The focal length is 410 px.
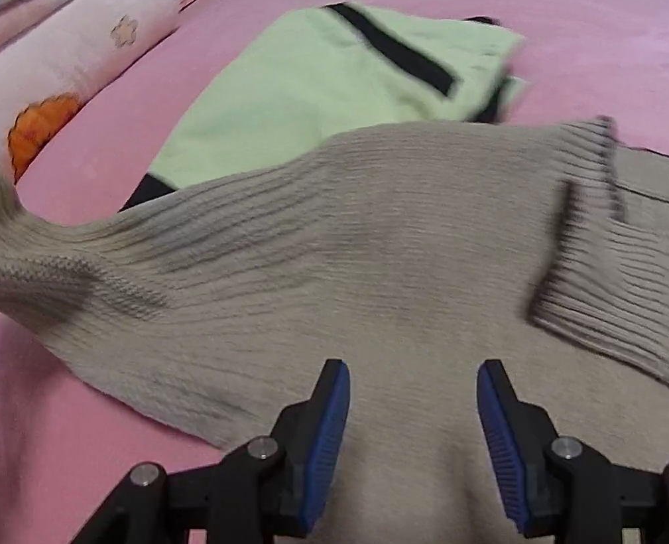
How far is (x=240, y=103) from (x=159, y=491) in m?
0.323

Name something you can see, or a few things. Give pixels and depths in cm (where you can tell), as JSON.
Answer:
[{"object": "folded quilt", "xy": [47, 73]}, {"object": "folded light-green garment", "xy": [345, 67], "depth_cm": 33.9}, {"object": "beige knit cardigan", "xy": [412, 259], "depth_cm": 22.0}]

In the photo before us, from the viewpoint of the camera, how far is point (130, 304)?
0.262m

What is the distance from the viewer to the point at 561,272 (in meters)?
0.194

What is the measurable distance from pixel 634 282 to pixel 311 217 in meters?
0.195

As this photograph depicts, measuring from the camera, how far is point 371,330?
20.8 centimetres

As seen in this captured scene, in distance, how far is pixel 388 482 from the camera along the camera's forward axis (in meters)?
0.164

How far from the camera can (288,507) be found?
0.071 metres

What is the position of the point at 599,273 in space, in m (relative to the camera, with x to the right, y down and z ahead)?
(0.145, 0.001, 0.190)

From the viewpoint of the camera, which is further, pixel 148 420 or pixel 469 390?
pixel 148 420

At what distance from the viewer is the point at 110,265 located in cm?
27.1

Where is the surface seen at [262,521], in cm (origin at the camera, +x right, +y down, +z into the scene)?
(-1.6, 4.6, 6.5)

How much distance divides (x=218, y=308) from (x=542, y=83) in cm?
35.4

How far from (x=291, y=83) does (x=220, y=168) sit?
10.6 centimetres

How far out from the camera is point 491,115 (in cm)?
26.7

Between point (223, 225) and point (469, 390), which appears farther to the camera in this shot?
point (223, 225)

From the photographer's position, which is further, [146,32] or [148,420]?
[146,32]

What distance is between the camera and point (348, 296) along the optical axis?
0.729 ft
